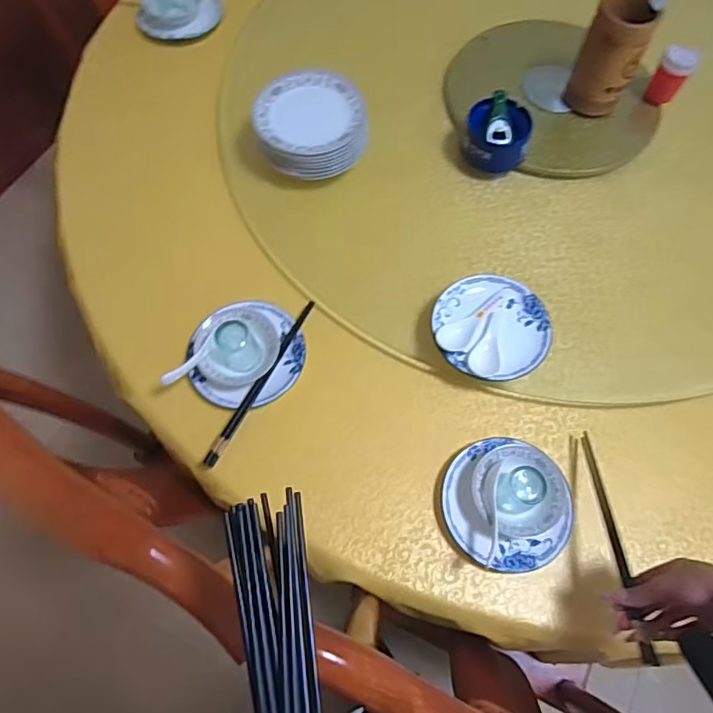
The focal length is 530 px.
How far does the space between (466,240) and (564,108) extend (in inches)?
12.64

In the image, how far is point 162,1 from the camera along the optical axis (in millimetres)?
1022

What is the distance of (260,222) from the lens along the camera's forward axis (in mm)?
845

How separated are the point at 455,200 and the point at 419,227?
0.076 m

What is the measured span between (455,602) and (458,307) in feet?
1.220

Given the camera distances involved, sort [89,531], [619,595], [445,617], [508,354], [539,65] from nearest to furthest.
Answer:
1. [89,531]
2. [619,595]
3. [445,617]
4. [508,354]
5. [539,65]

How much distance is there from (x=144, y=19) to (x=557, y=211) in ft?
2.765

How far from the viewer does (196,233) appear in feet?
2.725

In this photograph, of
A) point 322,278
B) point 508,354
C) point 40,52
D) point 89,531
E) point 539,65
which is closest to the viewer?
point 89,531

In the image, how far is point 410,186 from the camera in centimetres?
88.2

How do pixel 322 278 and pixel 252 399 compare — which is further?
pixel 322 278

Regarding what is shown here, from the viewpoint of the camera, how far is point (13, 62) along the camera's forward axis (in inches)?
63.79

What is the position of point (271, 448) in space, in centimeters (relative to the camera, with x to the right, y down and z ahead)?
(-10.9, 11.8, 68.0)

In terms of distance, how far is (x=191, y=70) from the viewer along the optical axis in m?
0.980

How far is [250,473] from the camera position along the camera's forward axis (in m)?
0.669

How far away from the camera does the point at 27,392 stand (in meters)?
0.658

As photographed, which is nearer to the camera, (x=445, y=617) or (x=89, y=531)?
(x=89, y=531)

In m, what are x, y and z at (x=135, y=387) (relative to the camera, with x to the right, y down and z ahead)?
(-0.298, 0.042, 0.723)

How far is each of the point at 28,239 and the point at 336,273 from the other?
4.540 ft

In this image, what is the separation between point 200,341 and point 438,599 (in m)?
0.438

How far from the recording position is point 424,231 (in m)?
0.846

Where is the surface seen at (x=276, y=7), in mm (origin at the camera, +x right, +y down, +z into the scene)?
(-152, -659, 1002)

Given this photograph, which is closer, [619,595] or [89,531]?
[89,531]
